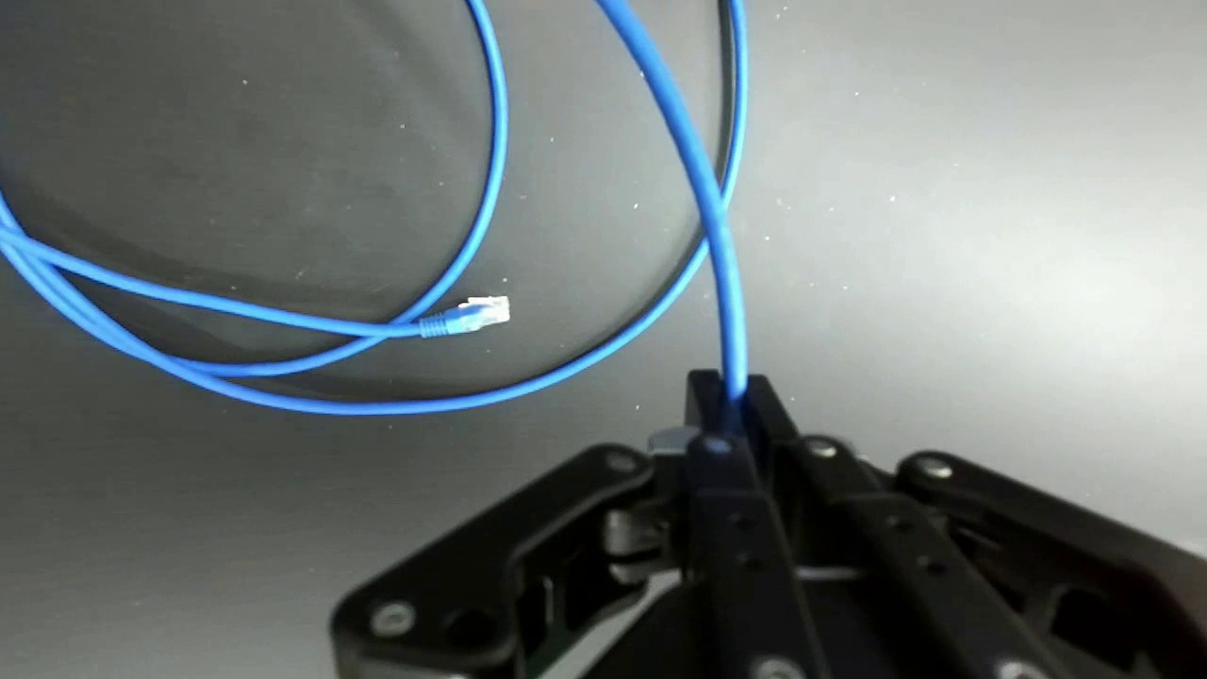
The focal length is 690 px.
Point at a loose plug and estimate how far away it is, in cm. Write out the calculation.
Position in the image: (468, 316)
Edge pixels: (417, 328), (509, 305)
Size in pixels = sqrt((509 - 417)**2 + (328 - 305)**2) = 95 px
Physical size ~ 4.4 cm
Depth = focal length * physical size / size in pixels = 690 * 4.4 / 95 = 32.0 cm
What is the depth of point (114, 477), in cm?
32.1
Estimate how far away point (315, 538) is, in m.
0.344
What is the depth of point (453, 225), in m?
0.321
